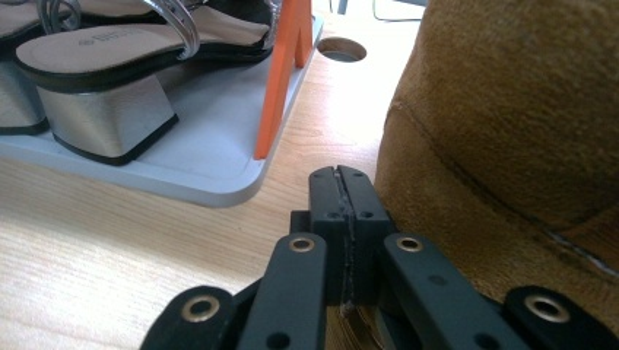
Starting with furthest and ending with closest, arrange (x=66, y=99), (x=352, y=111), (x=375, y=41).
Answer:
1. (x=375, y=41)
2. (x=352, y=111)
3. (x=66, y=99)

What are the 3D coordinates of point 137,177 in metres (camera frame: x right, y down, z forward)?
(-0.092, 0.002, 0.171)

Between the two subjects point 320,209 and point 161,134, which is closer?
point 320,209

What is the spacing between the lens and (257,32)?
26.1 cm

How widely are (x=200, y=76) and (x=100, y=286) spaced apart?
0.160 meters

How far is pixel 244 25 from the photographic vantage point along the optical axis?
0.894 ft

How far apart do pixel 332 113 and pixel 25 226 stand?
0.194 metres

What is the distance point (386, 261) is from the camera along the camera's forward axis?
0.232ft

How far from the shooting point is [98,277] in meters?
0.142

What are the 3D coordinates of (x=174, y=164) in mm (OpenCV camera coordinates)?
(-76, -6, 179)

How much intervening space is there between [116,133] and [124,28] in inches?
2.39

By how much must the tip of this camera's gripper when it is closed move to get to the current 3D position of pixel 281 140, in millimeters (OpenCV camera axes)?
(-28, -29, 103)

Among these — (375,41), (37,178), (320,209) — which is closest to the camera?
(320,209)

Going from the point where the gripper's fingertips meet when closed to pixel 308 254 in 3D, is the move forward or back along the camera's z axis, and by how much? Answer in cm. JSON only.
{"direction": "back", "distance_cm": 4.5}

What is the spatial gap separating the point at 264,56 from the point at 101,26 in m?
0.120

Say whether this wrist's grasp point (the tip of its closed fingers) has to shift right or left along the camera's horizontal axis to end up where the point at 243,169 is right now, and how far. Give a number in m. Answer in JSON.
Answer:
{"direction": "left", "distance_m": 0.046}

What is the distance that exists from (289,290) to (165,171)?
140 millimetres

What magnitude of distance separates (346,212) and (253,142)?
12.5 cm

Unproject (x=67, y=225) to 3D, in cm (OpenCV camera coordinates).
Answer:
(-12.0, 2.6, 15.7)

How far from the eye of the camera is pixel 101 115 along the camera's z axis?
15.4 centimetres

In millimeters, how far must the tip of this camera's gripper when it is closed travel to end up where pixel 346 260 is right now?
35

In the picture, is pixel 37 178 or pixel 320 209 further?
pixel 37 178

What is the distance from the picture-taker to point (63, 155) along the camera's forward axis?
173 mm

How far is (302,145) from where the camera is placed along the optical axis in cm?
21.5

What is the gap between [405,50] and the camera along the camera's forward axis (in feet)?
1.070

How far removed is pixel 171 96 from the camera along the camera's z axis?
219 mm
